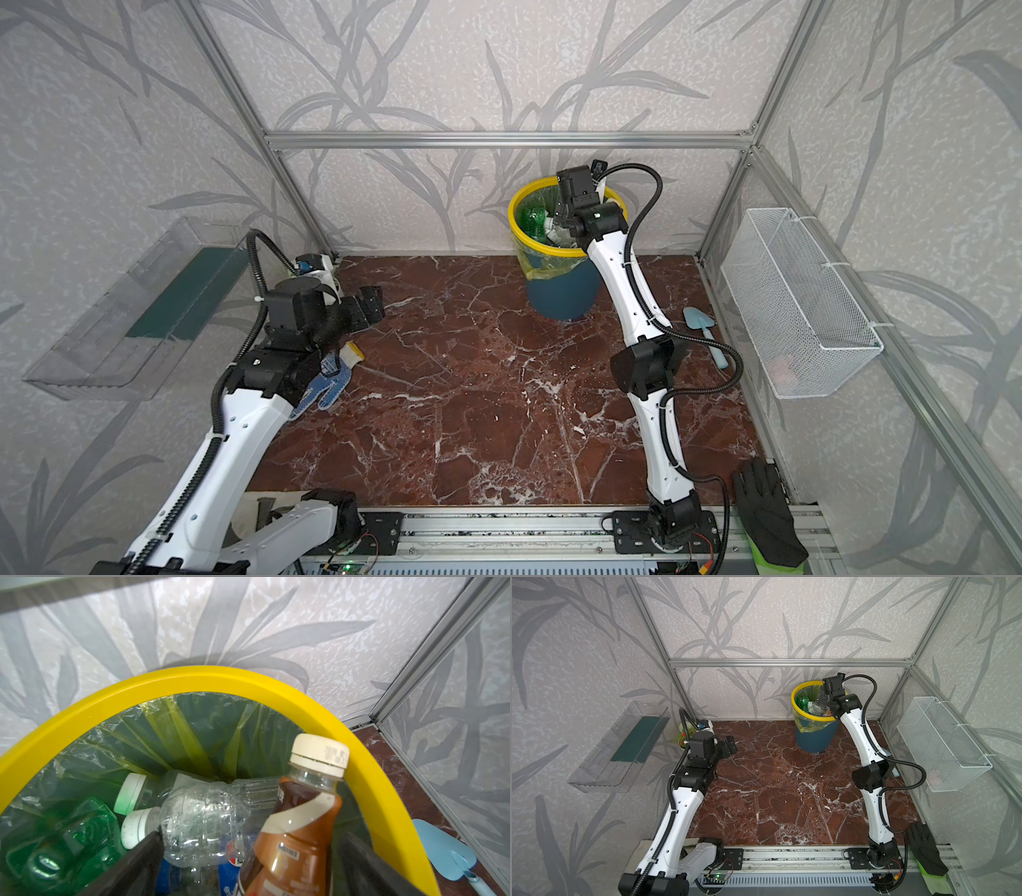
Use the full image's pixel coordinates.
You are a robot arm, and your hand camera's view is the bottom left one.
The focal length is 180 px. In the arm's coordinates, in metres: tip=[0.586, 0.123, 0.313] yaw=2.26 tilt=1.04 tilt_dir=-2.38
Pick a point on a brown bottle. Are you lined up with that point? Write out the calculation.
Brown bottle: pixel (298, 826)
Spot straight below the gripper: (249, 842)
Offset right in the image ≈ 0.028 m
Offset up in the image ≈ 0.006 m
Image right, in the arm's axes = (cos(yaw), sin(yaw)) = (cos(2.26), sin(2.26)) = (-0.636, 0.772)
Image up, in the arm's axes = (-sin(yaw), cos(yaw)) = (-0.772, -0.636)
Move = offset right × image right + offset up × image up = 0.028 × (-0.636, 0.772) + 0.006 × (-0.772, -0.636) = (-0.022, 0.018) m
Target = tip + move = (0.586, 0.123) + (-0.022, 0.018) = (0.564, 0.141) m
Length of the move = √((-0.022)² + 0.018²) = 0.028 m
Lined up (within 0.02 m)? 0.028 ≥ 0.02, so no
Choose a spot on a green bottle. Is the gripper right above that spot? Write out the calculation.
Green bottle: pixel (69, 839)
Spot straight below the gripper: (249, 842)
Offset right in the image ≈ -0.134 m
Offset up in the image ≈ 0.004 m
Image right, in the arm's axes = (cos(yaw), sin(yaw)) = (cos(2.26), sin(2.26)) = (-0.636, 0.772)
Image up, in the arm's axes = (-sin(yaw), cos(yaw)) = (-0.772, -0.636)
Move = offset right × image right + offset up × image up = -0.134 × (-0.636, 0.772) + 0.004 × (-0.772, -0.636) = (0.082, -0.106) m
Target = tip + move = (0.586, 0.123) + (0.082, -0.106) = (0.668, 0.017) m
Length of the move = √(0.082² + (-0.106)²) = 0.134 m
Lined up (within 0.02 m)? 0.134 ≥ 0.02, so no
